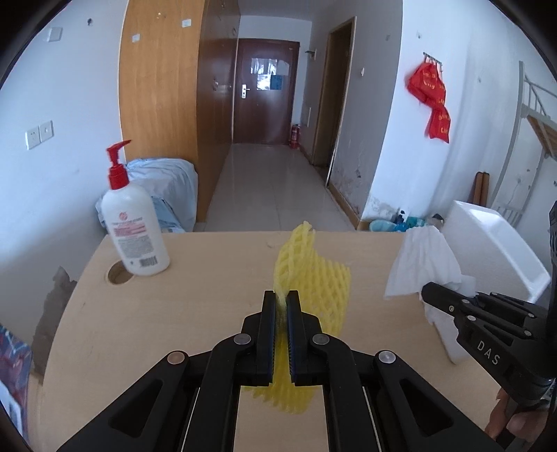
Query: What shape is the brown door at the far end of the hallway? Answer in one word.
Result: Rectangular
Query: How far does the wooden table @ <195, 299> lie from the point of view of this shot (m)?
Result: about 0.261 metres
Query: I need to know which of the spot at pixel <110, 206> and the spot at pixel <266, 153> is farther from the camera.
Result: the spot at pixel <266, 153>
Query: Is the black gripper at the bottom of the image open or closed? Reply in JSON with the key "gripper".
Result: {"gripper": "open"}
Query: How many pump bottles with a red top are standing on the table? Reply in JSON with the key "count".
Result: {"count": 1}
